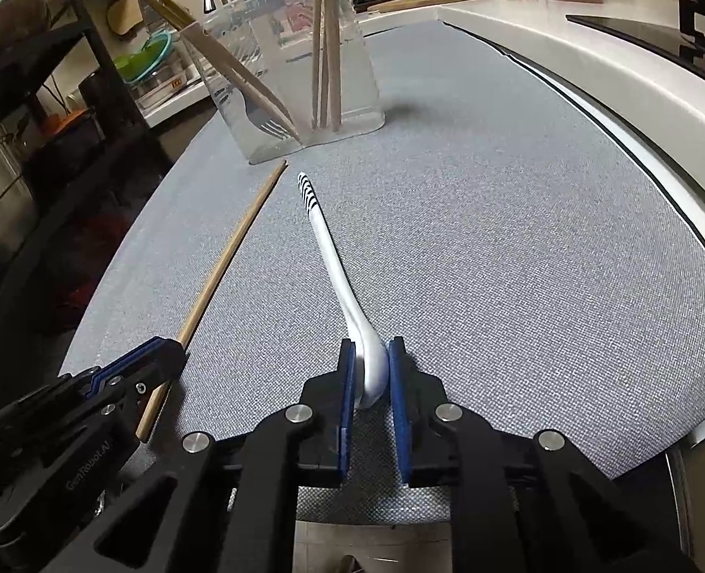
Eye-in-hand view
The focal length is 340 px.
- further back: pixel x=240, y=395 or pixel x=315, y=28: pixel x=315, y=28
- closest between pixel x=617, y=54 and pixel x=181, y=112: pixel x=617, y=54
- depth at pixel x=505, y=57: 30.6cm
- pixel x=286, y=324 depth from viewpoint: 16.1cm
